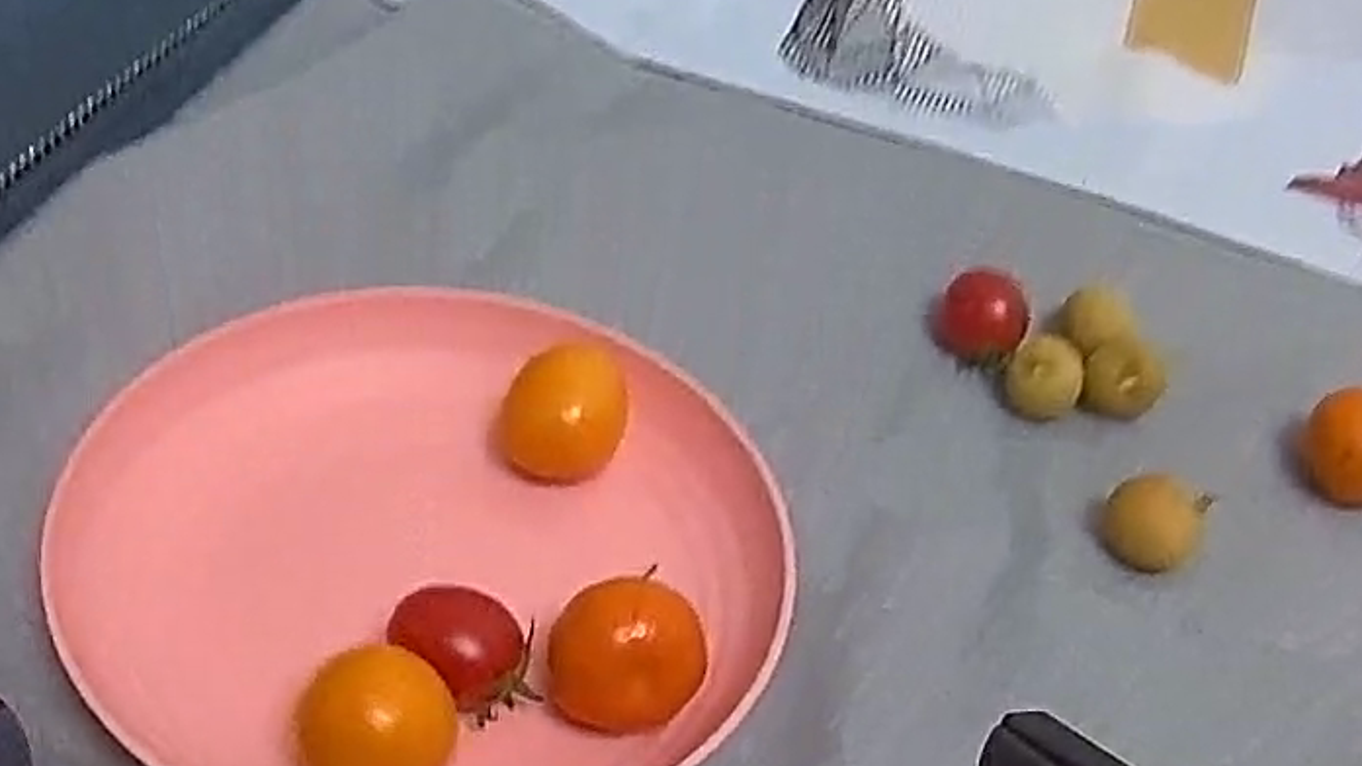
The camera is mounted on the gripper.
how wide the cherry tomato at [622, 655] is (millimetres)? 39 mm
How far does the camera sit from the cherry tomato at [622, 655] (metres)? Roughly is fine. 0.34 m
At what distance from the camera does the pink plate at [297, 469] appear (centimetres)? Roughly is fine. 42 cm
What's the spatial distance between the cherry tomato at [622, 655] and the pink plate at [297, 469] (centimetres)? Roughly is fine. 12 cm
